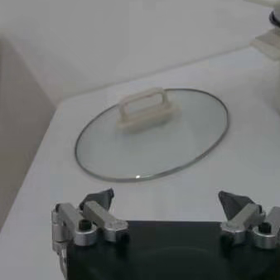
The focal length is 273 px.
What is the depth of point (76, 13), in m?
0.630
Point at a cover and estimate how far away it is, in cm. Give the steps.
Pixel: (152, 137)
Opposite edges: (74, 157), (227, 111)
Apparent size = √((227 - 74)² + (157 - 111)²) = 160 px
True size ≈ 27.7 cm
Depth = focal length × true size / apparent size = 273 × 27.7 / 160 = 47.3 cm
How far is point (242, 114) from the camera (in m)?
0.460
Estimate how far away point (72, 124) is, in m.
0.585
